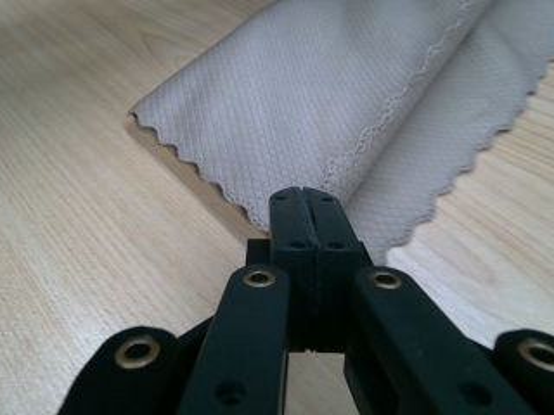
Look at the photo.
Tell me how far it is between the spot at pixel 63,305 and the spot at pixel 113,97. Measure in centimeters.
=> 10.1 cm
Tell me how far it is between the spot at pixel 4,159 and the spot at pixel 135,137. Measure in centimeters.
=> 5.7 cm
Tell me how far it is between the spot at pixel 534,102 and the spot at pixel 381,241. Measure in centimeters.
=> 10.0 cm
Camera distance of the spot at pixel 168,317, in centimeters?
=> 11.8 cm
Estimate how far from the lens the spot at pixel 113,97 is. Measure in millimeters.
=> 176 mm
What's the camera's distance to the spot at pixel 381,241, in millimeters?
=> 122 mm
